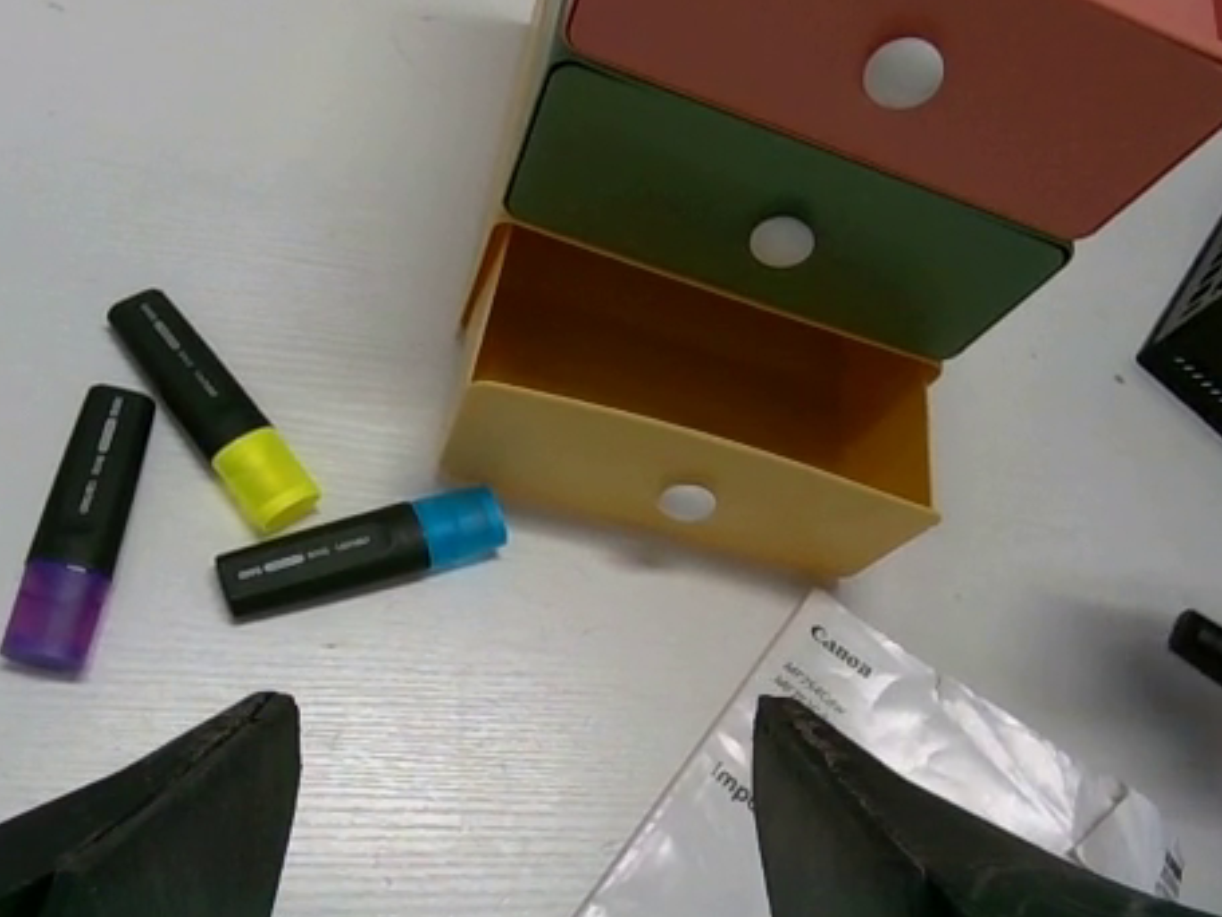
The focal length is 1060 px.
Suppose the arm on whichever side of the frame is closer handles the drawer at pixel (1027, 81). Is that the right-side arm?
yes

To group a napkin with the drawer at pixel (1027, 81), which side of the photo, right or left, should it be placed on?
right

